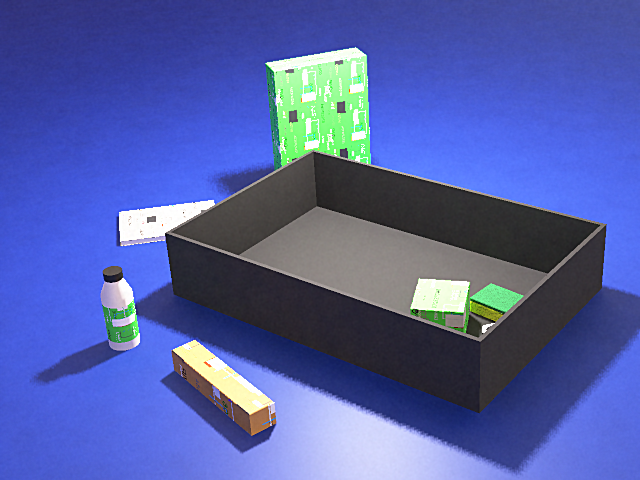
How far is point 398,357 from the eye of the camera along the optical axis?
152.2 cm

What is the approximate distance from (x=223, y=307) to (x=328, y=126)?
0.466 m

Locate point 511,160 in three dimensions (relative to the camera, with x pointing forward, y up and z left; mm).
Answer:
(2210, 167, -403)

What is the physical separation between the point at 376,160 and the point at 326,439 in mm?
934

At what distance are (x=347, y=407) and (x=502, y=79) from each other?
1.382 metres

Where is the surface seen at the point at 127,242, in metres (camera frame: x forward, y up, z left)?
(1.971, -0.005, 0.361)

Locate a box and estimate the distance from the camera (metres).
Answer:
(224, 387), 1.494 metres

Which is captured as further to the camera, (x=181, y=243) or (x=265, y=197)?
(x=265, y=197)

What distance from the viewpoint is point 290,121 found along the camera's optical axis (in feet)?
6.495

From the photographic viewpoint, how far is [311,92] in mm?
1969

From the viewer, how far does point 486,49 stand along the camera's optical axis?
2.860m

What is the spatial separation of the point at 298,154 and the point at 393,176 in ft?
0.687

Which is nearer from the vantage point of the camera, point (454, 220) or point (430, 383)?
point (430, 383)

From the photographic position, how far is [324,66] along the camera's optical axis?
1.955 m

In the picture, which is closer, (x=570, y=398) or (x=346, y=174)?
(x=570, y=398)

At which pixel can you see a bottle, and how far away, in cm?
(119, 310), 162.5 cm

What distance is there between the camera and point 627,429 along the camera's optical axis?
1418 mm

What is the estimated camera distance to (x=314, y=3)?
3.364m

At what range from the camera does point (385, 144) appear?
2.324 metres
